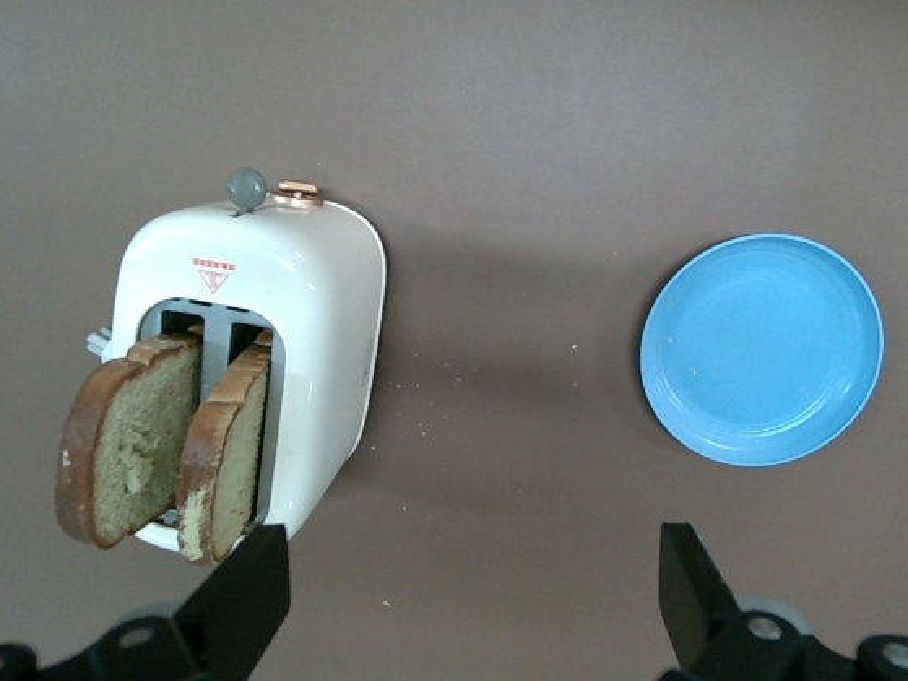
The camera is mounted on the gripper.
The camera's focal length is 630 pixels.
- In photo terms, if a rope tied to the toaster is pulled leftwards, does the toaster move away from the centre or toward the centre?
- Away from the centre.
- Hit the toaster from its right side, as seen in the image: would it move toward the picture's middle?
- No.
